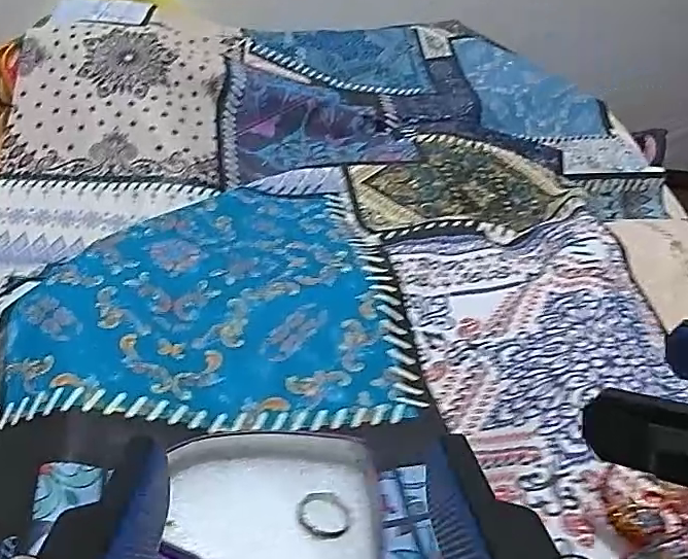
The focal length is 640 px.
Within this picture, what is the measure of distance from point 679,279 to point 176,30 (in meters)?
0.581

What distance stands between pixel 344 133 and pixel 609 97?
144.1cm

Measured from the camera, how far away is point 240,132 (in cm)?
65.2

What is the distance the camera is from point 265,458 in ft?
0.830

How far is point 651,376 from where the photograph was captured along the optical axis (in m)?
0.301

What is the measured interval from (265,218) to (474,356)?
0.201 m

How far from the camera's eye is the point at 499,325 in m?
0.351

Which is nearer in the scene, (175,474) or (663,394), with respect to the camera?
(175,474)

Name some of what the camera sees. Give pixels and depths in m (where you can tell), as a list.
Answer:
- silver ring (322, 515)
- patchwork quilt (215, 309): 0.349 m

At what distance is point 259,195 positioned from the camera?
49.9cm

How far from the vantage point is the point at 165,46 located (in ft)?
2.054

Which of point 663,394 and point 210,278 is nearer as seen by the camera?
point 663,394

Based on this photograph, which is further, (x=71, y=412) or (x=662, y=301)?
(x=662, y=301)

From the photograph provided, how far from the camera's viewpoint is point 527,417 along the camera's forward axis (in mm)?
281

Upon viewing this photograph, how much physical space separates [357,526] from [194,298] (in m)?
0.172

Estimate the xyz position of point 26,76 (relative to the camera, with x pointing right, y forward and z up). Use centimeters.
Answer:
(-32.2, 56.7, 21.1)

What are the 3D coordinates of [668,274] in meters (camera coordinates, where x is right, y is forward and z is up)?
(0.239, 0.421, 0.005)

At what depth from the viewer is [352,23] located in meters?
1.495
